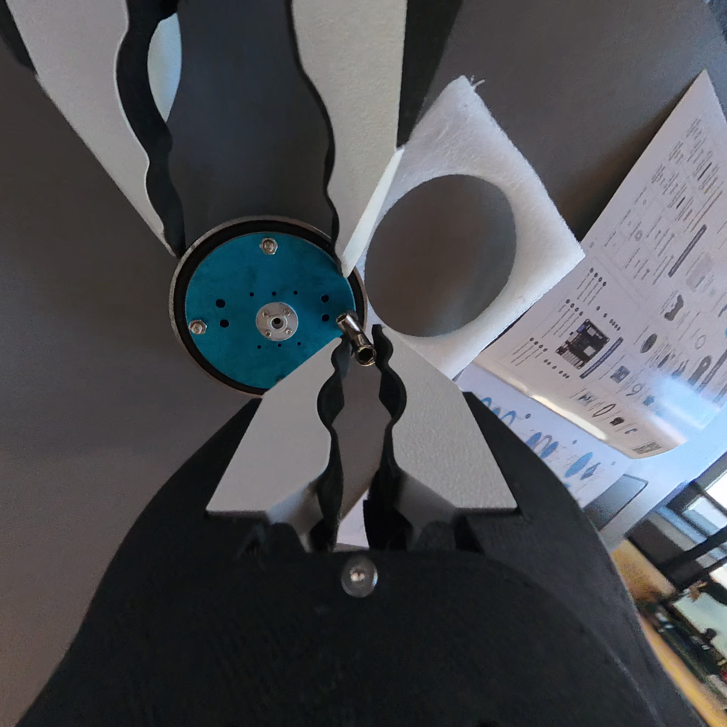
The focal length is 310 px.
In camera coordinates, the white foam block at (492,157) has a depth of one hundred fifty-two millimetres.
The camera sees the small metal socket wrench at (356,341) at a depth of one hundred twenty-seven millimetres.
The distance from the white foam block at (492,157) to the small metal socket wrench at (356,341) is one hundred eighteen millimetres.
Between point (49,60) and point (668,224), the greater distance from the camera belongs to point (668,224).
Of point (414,169) and point (429,11), the one with the larger depth is point (414,169).
Seen from the camera, point (641,43) lies at a depth of one hundred fifty-seven millimetres.
The Euclidean distance from point (641,43) to point (648,334) measures one hundred eighty-two millimetres.
